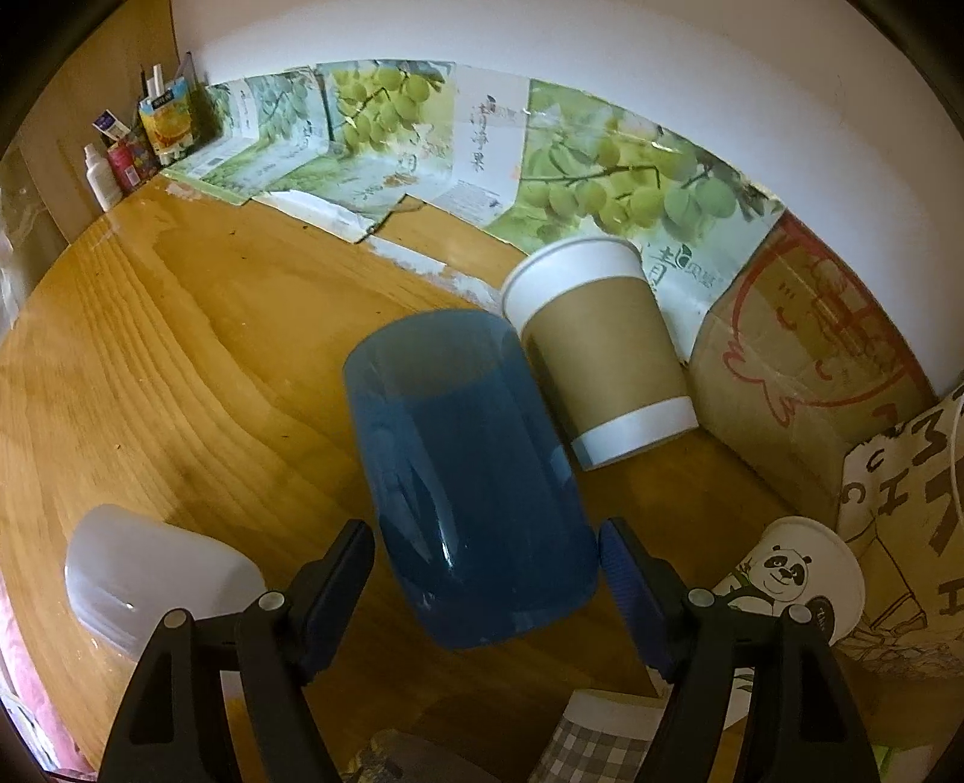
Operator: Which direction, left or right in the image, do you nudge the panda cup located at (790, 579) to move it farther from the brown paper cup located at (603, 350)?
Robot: Right.
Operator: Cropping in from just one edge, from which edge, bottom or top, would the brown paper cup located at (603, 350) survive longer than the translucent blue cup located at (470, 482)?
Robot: Bottom.
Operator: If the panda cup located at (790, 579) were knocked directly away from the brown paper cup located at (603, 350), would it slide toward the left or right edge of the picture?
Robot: Right.
